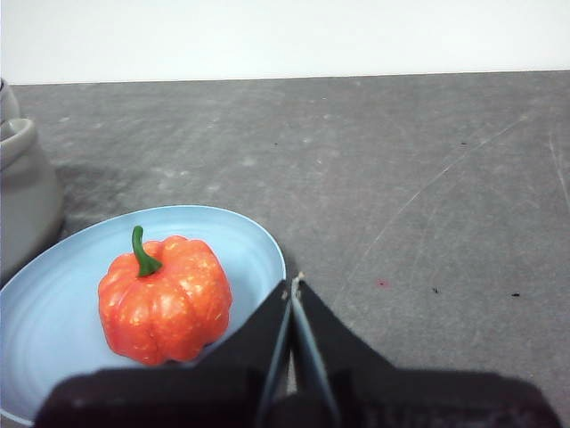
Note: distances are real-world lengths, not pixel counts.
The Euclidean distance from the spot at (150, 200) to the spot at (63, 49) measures fifty-seven centimetres.
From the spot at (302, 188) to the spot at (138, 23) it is fifty-four centimetres.
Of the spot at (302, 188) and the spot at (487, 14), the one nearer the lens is the spot at (302, 188).
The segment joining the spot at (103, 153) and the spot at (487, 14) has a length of sixty-one centimetres.
